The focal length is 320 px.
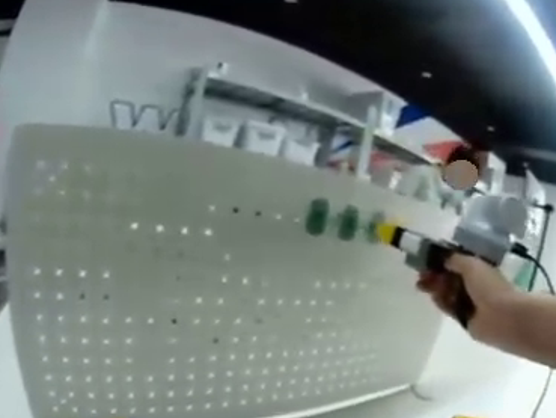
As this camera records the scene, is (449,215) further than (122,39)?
No

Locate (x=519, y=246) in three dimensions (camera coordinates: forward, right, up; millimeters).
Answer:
(262, 248, -25)

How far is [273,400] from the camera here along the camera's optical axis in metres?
0.41

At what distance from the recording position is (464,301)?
0.30 metres

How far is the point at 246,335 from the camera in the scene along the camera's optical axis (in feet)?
1.21

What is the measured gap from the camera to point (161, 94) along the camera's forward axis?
2.54 metres

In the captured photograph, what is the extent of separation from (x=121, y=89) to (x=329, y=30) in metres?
1.90

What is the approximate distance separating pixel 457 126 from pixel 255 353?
4609mm

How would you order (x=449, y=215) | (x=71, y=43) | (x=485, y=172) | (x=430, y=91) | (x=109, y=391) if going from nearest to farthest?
(x=109, y=391) → (x=449, y=215) → (x=71, y=43) → (x=430, y=91) → (x=485, y=172)

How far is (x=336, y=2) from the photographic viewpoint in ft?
7.35

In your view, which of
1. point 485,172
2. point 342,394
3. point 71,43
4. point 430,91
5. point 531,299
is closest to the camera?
point 531,299

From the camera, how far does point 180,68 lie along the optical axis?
256.2 centimetres

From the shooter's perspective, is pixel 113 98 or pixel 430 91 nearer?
pixel 113 98

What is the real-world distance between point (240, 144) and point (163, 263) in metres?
2.08

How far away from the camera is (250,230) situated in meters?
0.35

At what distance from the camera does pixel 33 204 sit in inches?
9.59

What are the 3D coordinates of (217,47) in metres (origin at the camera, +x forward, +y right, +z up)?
(2.661, -0.547, 1.509)

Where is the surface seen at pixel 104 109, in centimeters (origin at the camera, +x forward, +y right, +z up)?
(234.4, -143.6, 90.5)

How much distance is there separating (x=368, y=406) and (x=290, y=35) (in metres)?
3.13

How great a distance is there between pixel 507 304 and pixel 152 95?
2830 millimetres

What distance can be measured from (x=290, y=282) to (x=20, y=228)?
31.5cm

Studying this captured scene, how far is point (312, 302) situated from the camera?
0.41m

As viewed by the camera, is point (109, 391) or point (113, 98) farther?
point (113, 98)
